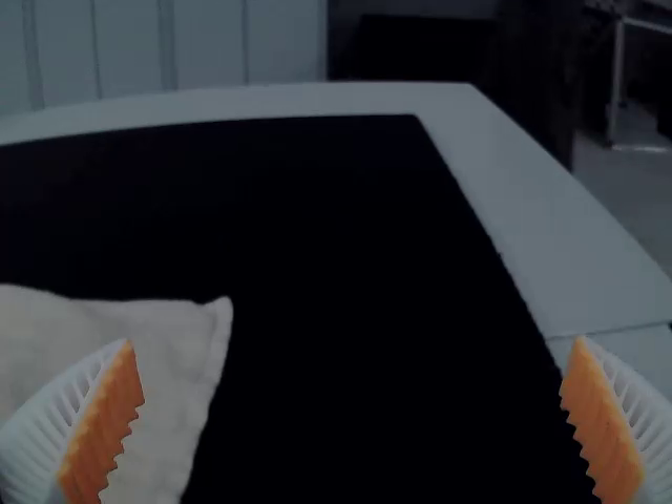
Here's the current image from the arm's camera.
[request] what depth is the spot at (579, 135) at
Measure in cm.
[reply] 329.9
[request] The spot at (308, 19) further away than the spot at (64, 390)? Write 1 for yes and 0 for no.
[reply] 1
[request] Between the spot at (243, 117) and the spot at (35, 296), which is at greater depth?
[reply] spot at (243, 117)
[request] I'm wondering how far the spot at (658, 298) is from the spot at (64, 390). Measure in cm.
[reply] 52.3
